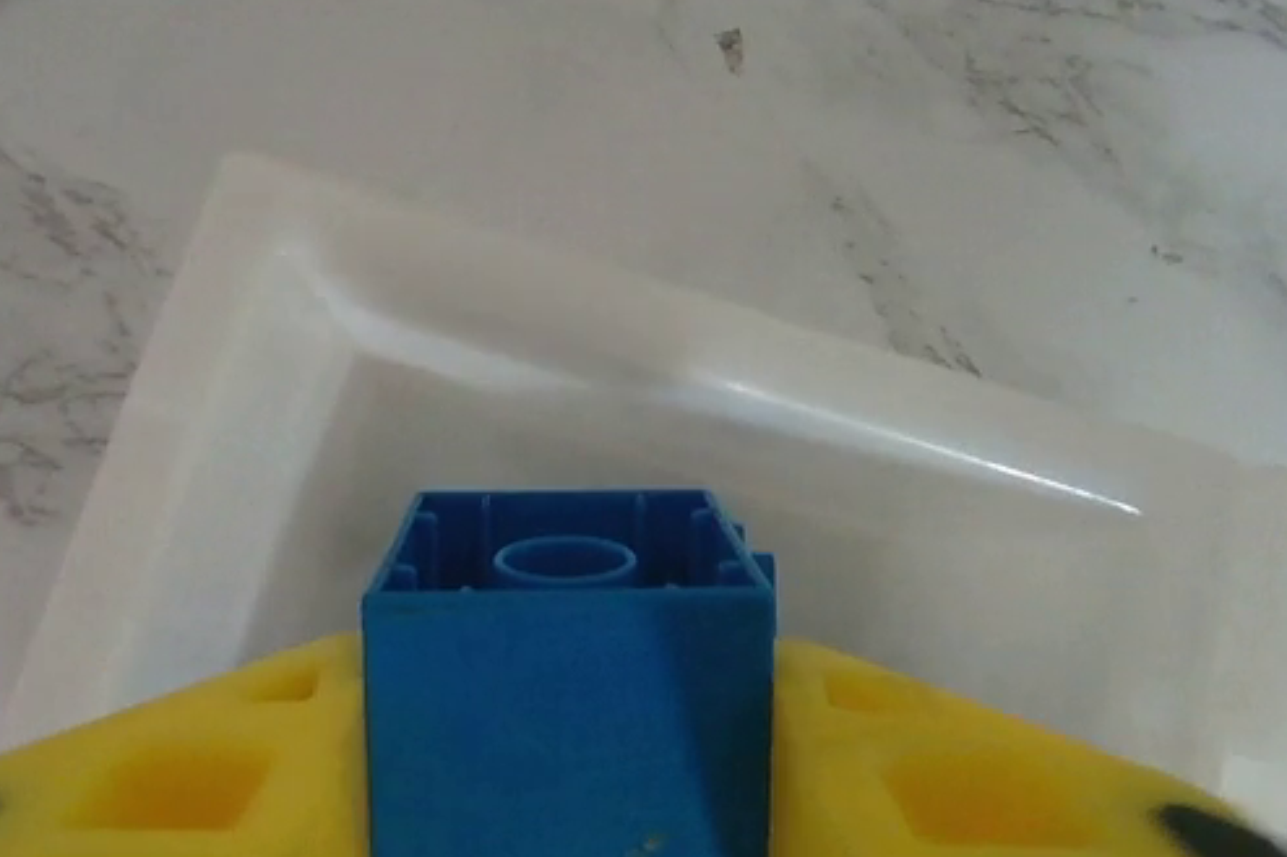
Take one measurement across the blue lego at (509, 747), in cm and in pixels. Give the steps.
Physical size ≈ 3.2 cm
Edges: (368, 747), (769, 747)
Size in pixels = 769 - 368 = 401 px
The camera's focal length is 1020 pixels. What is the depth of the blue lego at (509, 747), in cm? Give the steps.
Distance = focal length · physical size / size in pixels = 1020 · 3.2 / 401 = 8.1 cm
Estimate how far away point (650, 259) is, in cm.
19.6
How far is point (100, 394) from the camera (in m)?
0.188
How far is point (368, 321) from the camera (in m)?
0.131
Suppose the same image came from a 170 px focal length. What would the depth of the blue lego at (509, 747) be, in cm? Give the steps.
Distance = focal length · physical size / size in pixels = 170 · 3.2 / 401 = 1.4 cm
